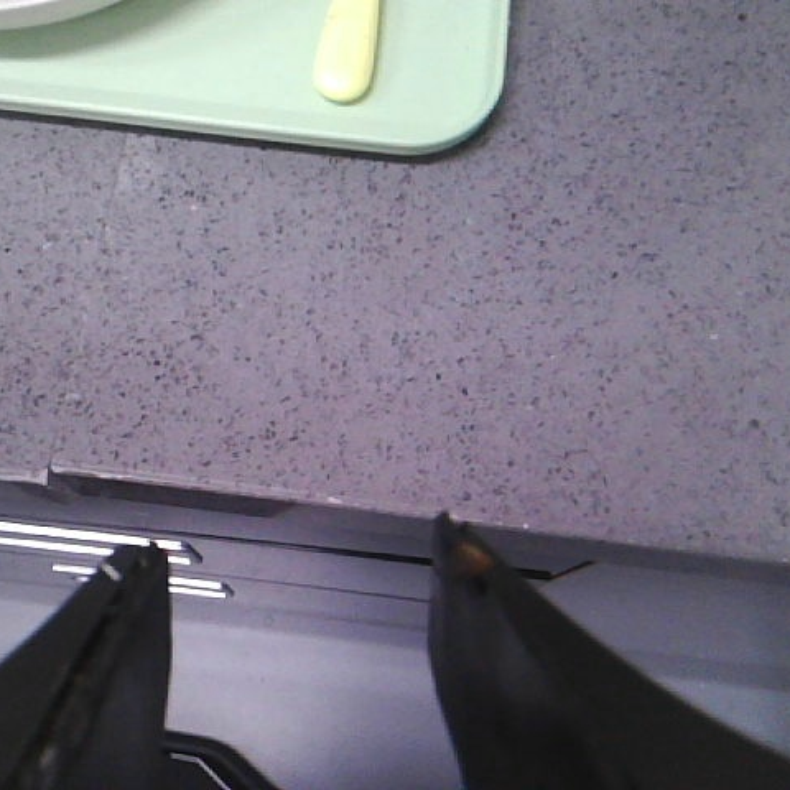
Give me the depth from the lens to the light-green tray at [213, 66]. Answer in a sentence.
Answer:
The range from the camera to the light-green tray at [213, 66] is 32.4 cm.
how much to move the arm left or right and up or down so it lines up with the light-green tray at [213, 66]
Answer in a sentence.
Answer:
Lining the jaws up with the light-green tray at [213, 66] requires a translation of 3.1 cm to the left and 7.2 cm up.
